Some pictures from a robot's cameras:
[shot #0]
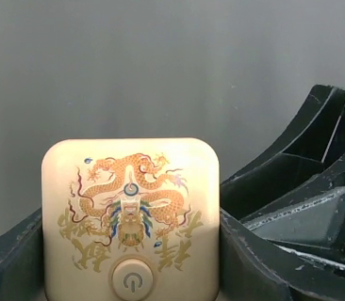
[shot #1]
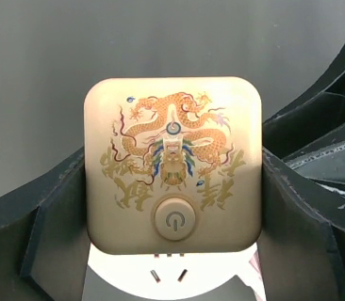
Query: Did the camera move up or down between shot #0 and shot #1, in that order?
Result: down
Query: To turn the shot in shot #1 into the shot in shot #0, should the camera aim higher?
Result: yes
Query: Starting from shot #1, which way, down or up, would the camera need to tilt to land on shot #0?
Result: up
